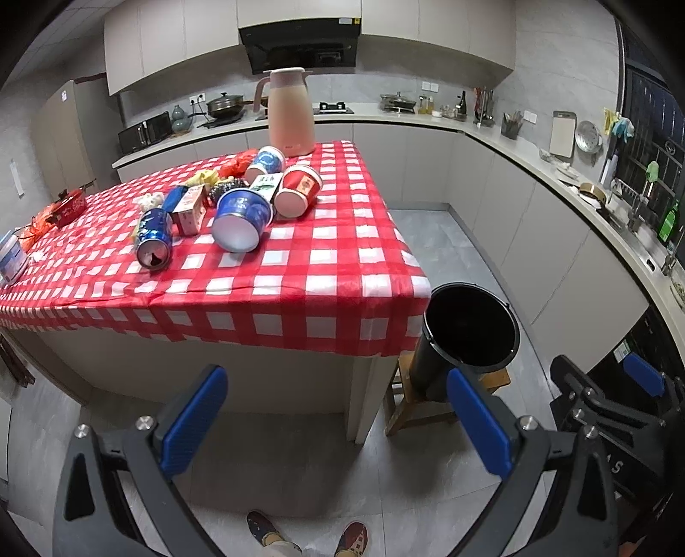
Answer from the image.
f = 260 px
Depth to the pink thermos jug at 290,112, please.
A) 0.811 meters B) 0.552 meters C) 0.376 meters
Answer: B
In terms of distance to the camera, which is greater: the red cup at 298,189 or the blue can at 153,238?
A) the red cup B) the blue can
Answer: A
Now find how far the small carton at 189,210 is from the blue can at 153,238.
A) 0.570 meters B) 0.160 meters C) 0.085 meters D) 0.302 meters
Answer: C
